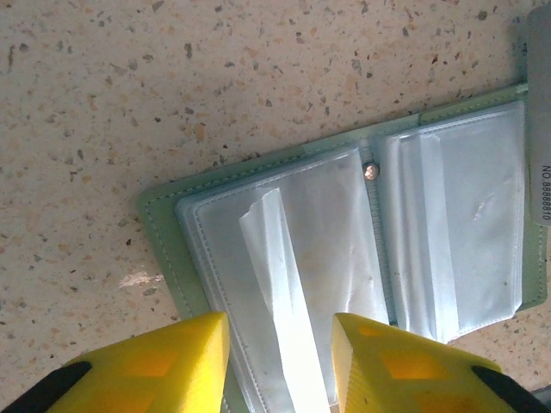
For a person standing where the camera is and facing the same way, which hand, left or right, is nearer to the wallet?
right

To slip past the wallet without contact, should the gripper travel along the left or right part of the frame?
left

